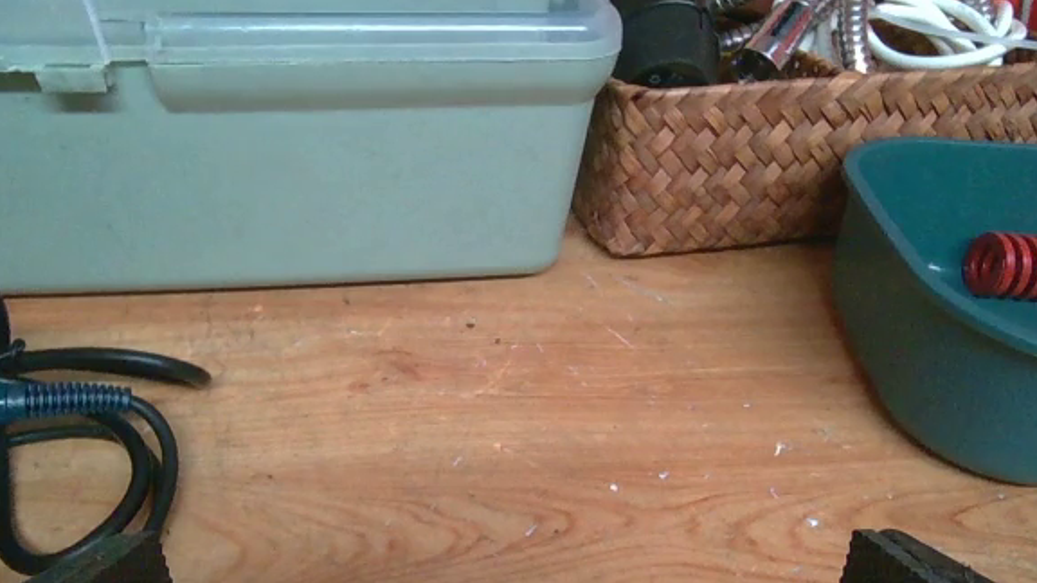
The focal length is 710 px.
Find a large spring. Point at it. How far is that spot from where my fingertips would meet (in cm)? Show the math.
Where the fingertips would meet: at (503, 564), depth ≈ 9.5 cm
Large spring: at (1009, 265), depth ≈ 30.9 cm
Ahead = object depth − fingertip depth = 30.9 − 9.5 = 21.4 cm
Right of the fingertips ≈ 22.7 cm
Down from the fingertips ≈ -5.7 cm
Total distance = √(ahead² + right² + down²) = √(21.4² + 22.7² + (-5.7)²) = 31.7 cm
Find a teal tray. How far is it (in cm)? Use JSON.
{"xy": [964, 367], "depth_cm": 21.7}
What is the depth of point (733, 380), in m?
0.28
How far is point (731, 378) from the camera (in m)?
0.28
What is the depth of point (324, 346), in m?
0.29
